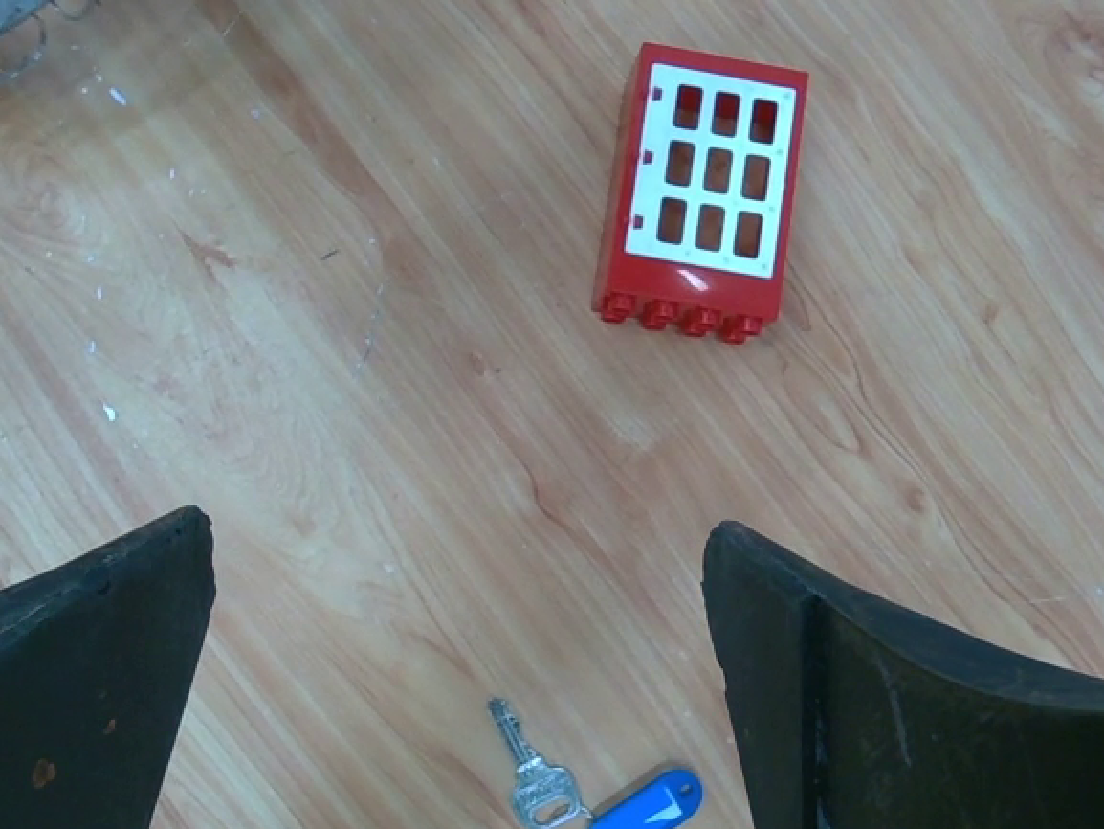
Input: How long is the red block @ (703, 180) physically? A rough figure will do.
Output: Roughly 10cm
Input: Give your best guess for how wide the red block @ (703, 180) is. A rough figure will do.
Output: Roughly 7cm
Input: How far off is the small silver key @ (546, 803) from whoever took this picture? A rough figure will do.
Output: Roughly 31cm
